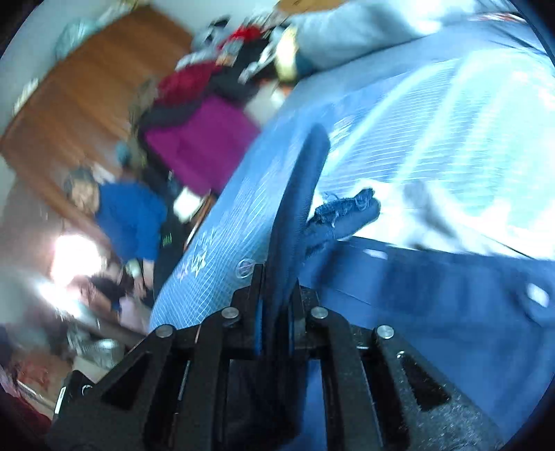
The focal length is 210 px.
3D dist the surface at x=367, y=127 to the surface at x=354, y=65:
0.540 metres.
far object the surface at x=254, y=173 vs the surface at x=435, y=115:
The surface at x=254, y=173.
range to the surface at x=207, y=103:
1.051 metres.
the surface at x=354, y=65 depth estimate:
0.632 metres.
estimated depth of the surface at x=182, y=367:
0.061 metres.
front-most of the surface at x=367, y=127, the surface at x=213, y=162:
The surface at x=367, y=127.
